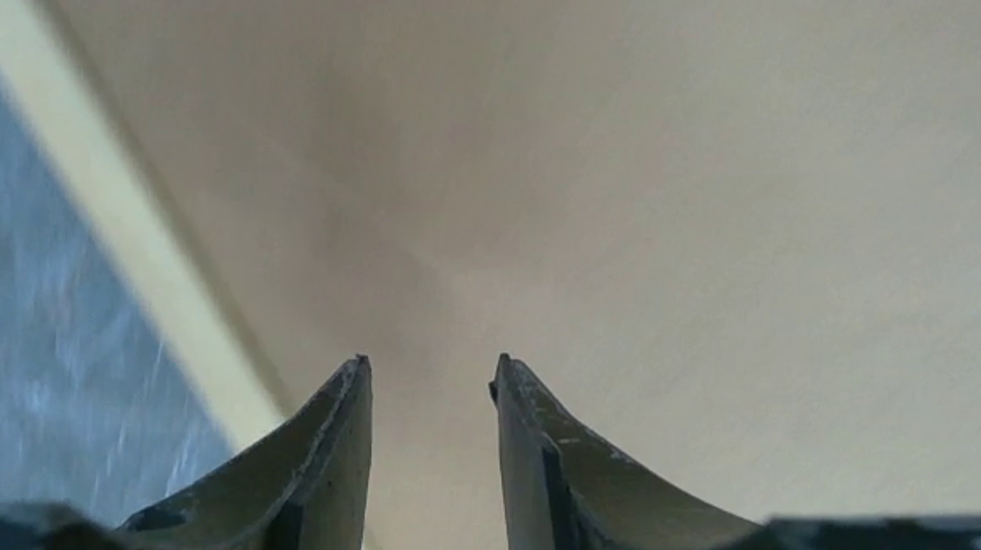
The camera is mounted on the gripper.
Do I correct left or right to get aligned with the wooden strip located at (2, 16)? Left.
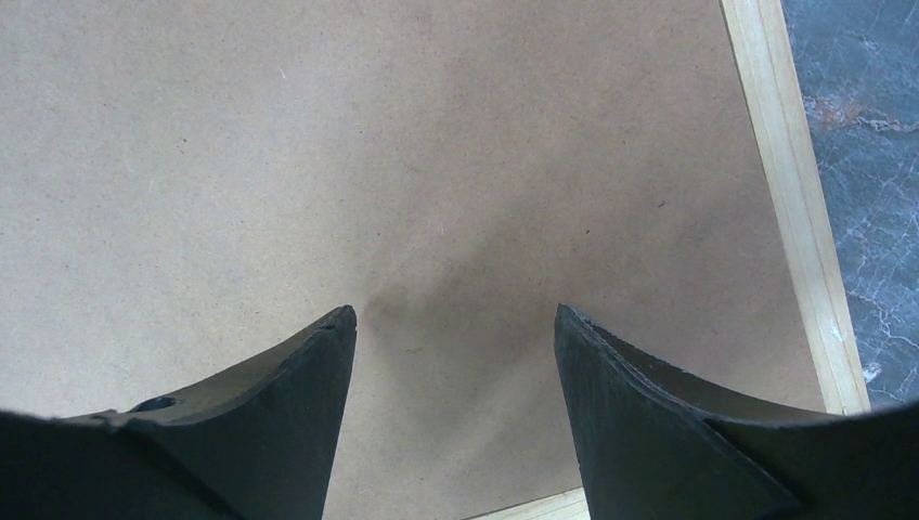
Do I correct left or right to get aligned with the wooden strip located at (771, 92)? Right.
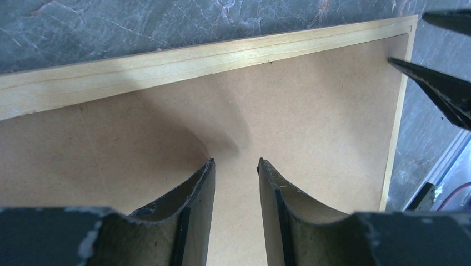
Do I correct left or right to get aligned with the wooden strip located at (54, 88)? Left.
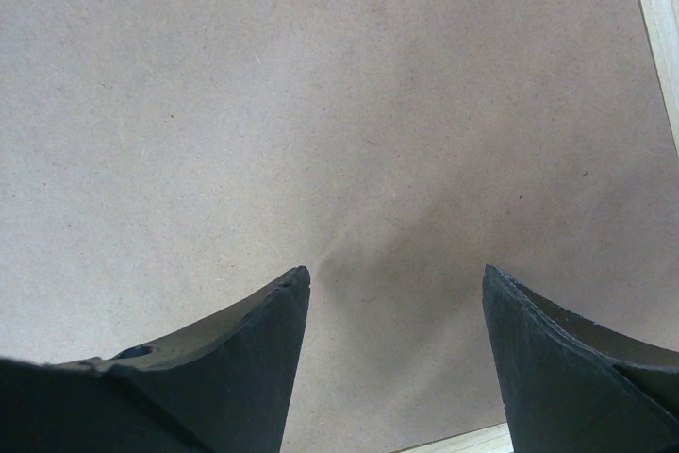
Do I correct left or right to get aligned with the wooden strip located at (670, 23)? Right.
